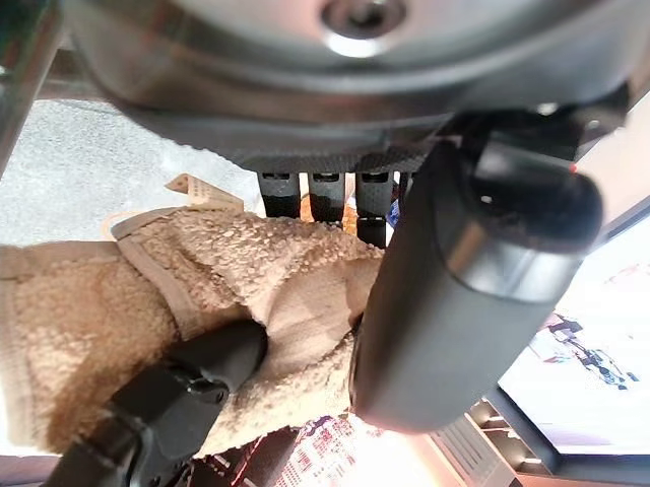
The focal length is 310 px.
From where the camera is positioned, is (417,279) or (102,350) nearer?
(417,279)

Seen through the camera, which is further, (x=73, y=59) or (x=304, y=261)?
(x=73, y=59)

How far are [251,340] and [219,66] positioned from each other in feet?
0.304

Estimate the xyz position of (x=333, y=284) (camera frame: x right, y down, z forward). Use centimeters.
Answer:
(-0.3, 1.1, 11.6)

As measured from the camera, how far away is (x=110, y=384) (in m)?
0.106

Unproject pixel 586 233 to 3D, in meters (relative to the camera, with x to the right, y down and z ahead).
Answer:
(0.040, -0.004, 0.050)

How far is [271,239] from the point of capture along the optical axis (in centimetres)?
11.9

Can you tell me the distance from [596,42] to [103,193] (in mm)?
908

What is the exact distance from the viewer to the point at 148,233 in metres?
0.120

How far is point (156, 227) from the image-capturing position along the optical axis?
0.396ft

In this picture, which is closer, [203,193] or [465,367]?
[465,367]

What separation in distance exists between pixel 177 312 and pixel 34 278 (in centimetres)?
4.5

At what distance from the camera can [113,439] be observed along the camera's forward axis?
0.088 metres

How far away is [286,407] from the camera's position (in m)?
0.118

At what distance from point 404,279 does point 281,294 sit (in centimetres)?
6.3

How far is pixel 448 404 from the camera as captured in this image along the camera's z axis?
0.255 ft

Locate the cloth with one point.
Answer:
(153, 294)

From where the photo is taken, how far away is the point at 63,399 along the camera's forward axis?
99 mm
